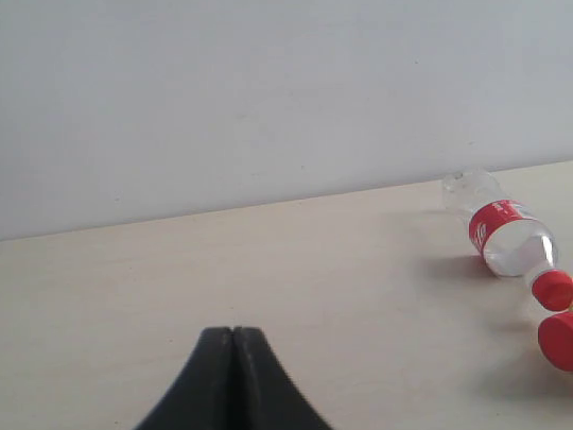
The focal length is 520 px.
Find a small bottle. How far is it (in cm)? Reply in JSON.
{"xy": [508, 236], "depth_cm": 48.3}
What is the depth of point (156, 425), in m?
0.077
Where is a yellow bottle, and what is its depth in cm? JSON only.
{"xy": [559, 338], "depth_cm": 37.6}
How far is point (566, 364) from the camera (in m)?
0.376
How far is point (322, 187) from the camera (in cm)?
73.1
